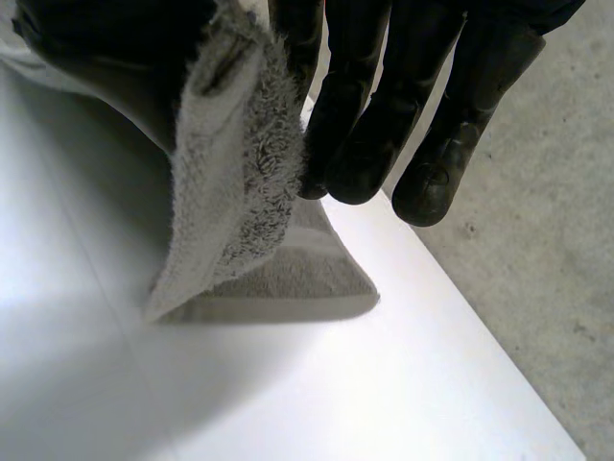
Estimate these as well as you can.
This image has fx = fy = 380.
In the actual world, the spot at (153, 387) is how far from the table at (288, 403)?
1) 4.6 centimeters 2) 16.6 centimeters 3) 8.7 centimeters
3) 8.7 centimeters
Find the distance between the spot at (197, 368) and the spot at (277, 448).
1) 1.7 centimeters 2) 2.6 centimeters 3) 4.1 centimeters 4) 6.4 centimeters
4) 6.4 centimeters
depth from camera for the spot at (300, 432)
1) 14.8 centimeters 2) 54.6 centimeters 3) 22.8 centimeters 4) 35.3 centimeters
3) 22.8 centimeters
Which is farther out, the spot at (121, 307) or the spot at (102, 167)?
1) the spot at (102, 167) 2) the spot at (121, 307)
1) the spot at (102, 167)
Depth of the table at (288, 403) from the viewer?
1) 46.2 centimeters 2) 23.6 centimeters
2) 23.6 centimeters
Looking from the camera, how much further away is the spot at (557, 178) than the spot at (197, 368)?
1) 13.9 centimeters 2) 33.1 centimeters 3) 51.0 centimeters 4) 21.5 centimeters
2) 33.1 centimeters
